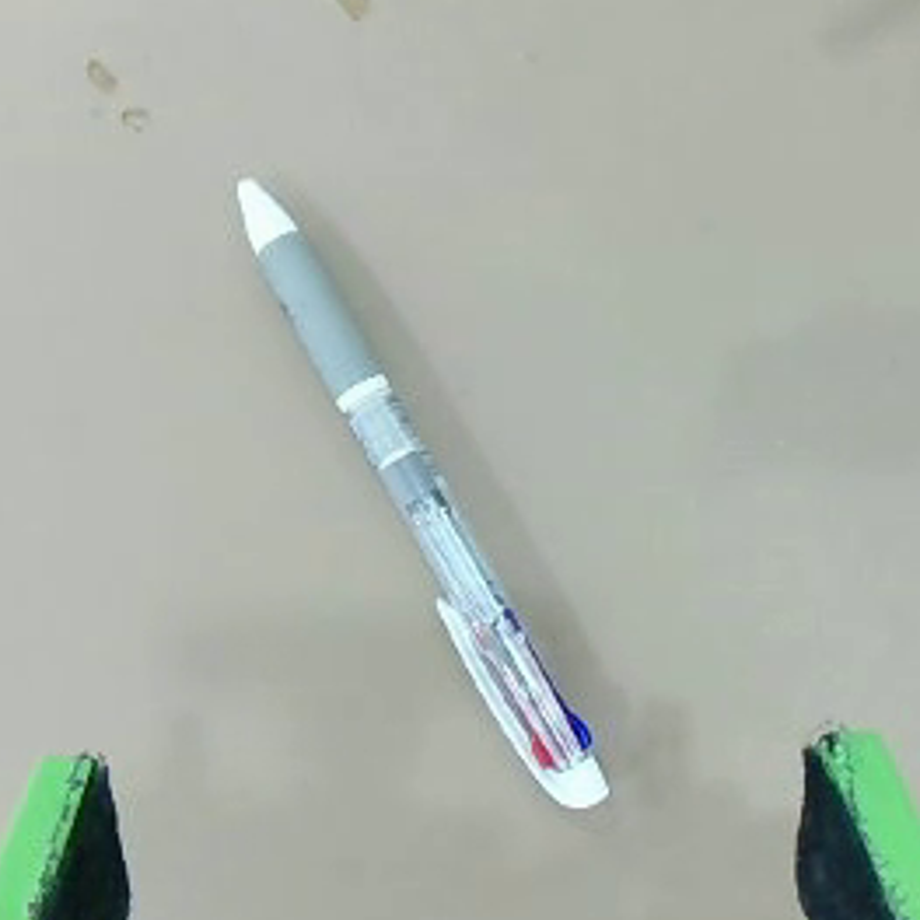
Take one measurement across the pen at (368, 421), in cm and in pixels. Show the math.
Actual size ≈ 14.1 cm
Endpoints: (236, 189), (588, 806)
Apparent size = √((588 - 236)² + (806 - 189)²) = 710 px
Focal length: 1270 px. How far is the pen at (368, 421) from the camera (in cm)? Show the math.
Depth = focal length · actual size / apparent size = 1270 · 14.1 / 710 = 25.2 cm
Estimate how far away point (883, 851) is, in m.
0.117
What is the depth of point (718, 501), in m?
0.242
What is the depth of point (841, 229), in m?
0.244
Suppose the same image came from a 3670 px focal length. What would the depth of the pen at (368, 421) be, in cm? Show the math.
Depth = focal length · actual size / apparent size = 3670 · 14.1 / 710 = 72.9 cm
